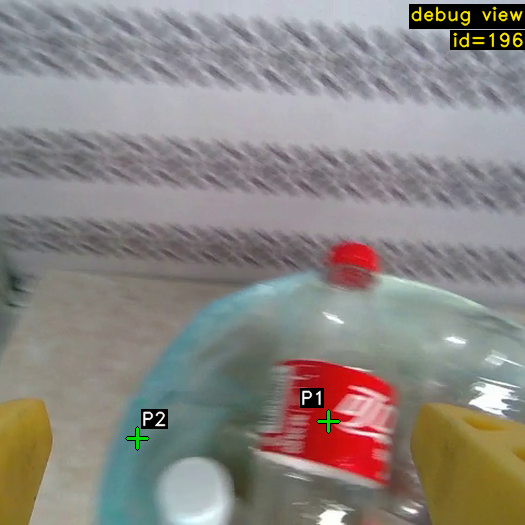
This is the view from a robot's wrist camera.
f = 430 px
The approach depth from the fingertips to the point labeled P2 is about 0.066 m.
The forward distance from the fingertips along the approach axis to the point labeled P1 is 0.074 m.
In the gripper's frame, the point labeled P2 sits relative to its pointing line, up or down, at 0.078 m down.
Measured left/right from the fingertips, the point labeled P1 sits 0.044 m to the right.
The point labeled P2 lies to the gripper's left.
